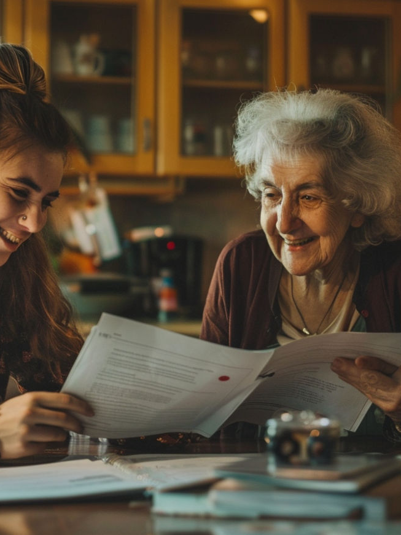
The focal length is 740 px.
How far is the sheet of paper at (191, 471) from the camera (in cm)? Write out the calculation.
Edges: (104, 455), (262, 454)
Actual size ≈ 18.6 cm
Size in pixels = sqrt((262 - 104)^2 + (455 - 454)^2) = 158 px
Depth = focal length * actual size / size in pixels = 740 * 18.6 / 158 = 87.1 cm
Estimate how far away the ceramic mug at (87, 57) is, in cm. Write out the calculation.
Edges: (89, 33), (89, 76)
Actual size ≈ 17.3 cm
Size in pixels = 76 - 33 = 43 px
Depth = focal length * actual size / size in pixels = 740 * 17.3 / 43 = 297.7 cm
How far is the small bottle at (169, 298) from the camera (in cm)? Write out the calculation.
Edges: (166, 268), (165, 322)
Actual size ≈ 20.6 cm
Size in pixels = sqrt((166 - 165)^2 + (322 - 268)^2) = 54 px
Depth = focal length * actual size / size in pixels = 740 * 20.6 / 54 = 282.3 cm
